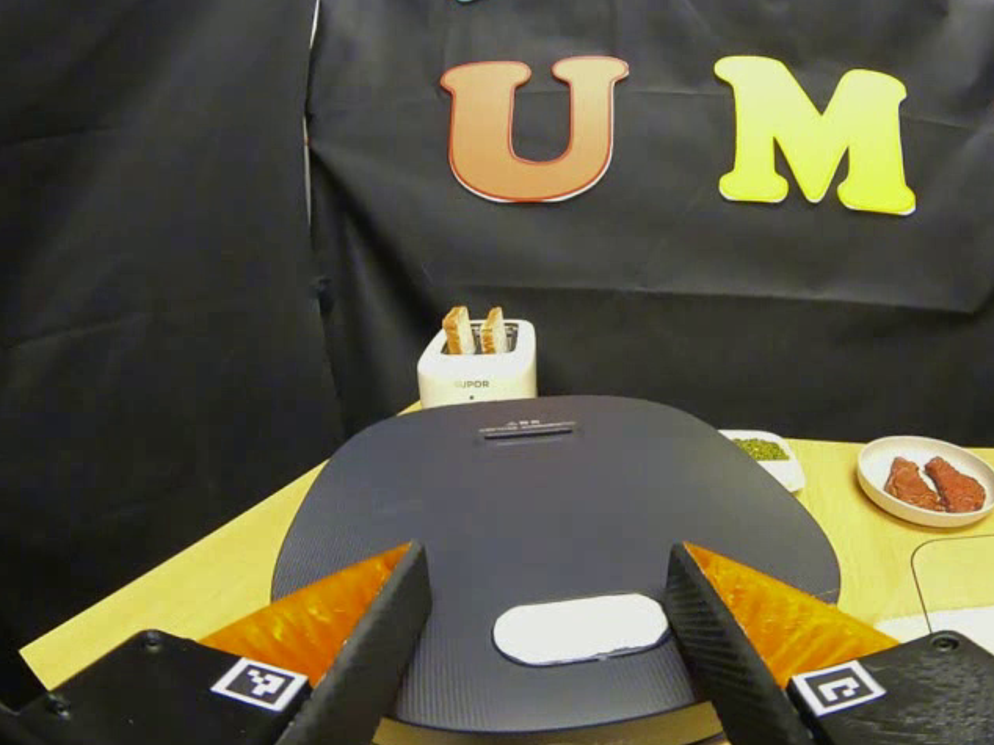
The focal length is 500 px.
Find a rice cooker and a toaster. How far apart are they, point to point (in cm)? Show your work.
Rice cooker: pixel (573, 497), depth ≈ 20.2 cm
Toaster: pixel (477, 363), depth ≈ 52.3 cm
Offset across the image ≈ 11.6 cm
Depth offset = 52.3 - 20.2 = 32.1 cm
Distance = √(offset across the image² + depth offset²) = √(11.6² + 32.1²) = 34.1 cm
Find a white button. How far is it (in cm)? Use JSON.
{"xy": [579, 626], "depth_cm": 12.9}
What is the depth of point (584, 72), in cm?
69.6
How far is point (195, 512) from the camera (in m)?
0.73
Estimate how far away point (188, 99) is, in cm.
57.1
